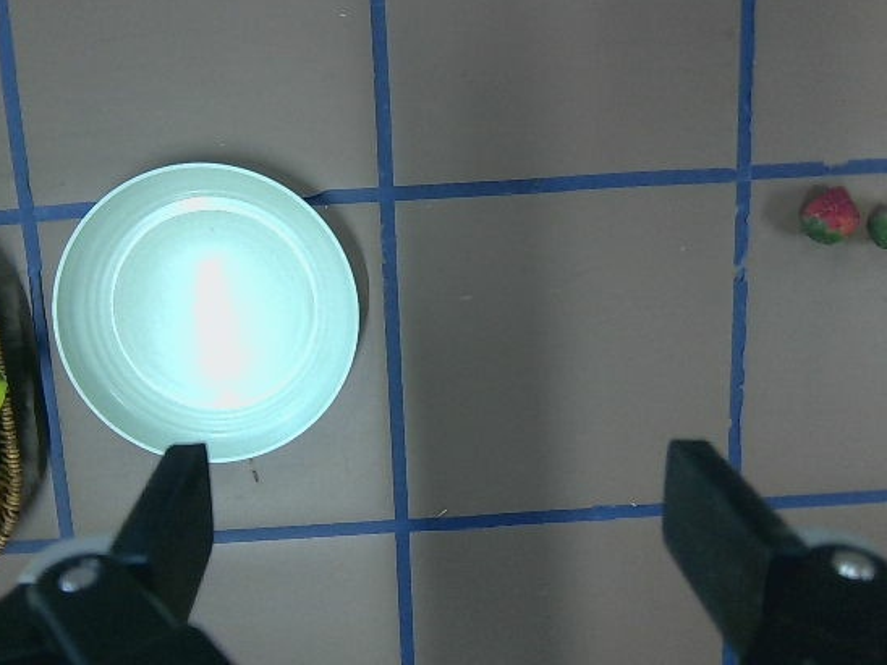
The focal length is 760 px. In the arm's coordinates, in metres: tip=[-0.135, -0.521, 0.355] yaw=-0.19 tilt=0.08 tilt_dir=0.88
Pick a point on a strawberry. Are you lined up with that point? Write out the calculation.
Strawberry: pixel (831, 216)
Spot straight below the gripper: (392, 259)
Offset right in the picture: about 0.280 m
Offset up in the picture: about 0.025 m
Picture right, in the arm's axes = (cos(yaw), sin(yaw)) = (cos(-0.19), sin(-0.19)) = (0.982, -0.189)
Picture up, in the arm's axes = (-sin(yaw), cos(yaw)) = (0.189, 0.982)
Move = offset right * picture right + offset up * picture up = 0.280 * (0.982, -0.189) + 0.025 * (0.189, 0.982) = (0.280, -0.028) m
Target = tip + move = (-0.135, -0.521) + (0.280, -0.028) = (0.145, -0.549) m
Distance to move = sqrt(0.280^2 + (-0.028)^2) = 0.281 m
Lined up (within 0.02 m)? 0.281 >= 0.02, so no
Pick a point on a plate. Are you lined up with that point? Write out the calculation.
Plate: pixel (204, 300)
Spot straight below the gripper: (392, 259)
Offset right in the picture: about -0.126 m
Offset up in the picture: about -0.024 m
Picture right, in the arm's axes = (cos(yaw), sin(yaw)) = (cos(-0.19), sin(-0.19)) = (0.982, -0.189)
Picture up, in the arm's axes = (-sin(yaw), cos(yaw)) = (0.189, 0.982)
Move = offset right * picture right + offset up * picture up = -0.126 * (0.982, -0.189) + (-0.024) * (0.189, 0.982) = (-0.128, 0.000) m
Target = tip + move = (-0.135, -0.521) + (-0.128, 0.000) = (-0.263, -0.521) m
Distance to move = sqrt((-0.128)^2 + 0.000^2) = 0.128 m
Lined up (within 0.02 m)? 0.128 >= 0.02, so no
